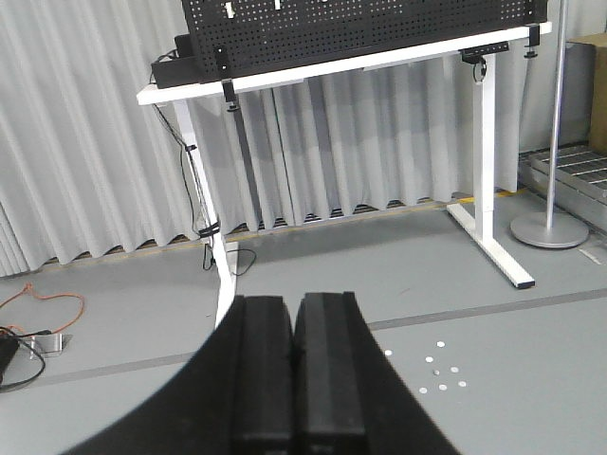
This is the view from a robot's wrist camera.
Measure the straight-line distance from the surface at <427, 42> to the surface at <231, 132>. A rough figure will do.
About 1.0 meters.

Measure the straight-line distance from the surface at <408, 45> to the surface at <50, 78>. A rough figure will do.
About 1.5 meters.

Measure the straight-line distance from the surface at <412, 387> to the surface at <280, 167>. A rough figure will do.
About 1.1 meters.

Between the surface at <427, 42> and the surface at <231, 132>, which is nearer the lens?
The nearer one is the surface at <427, 42>.

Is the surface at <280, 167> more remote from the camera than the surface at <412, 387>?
Yes

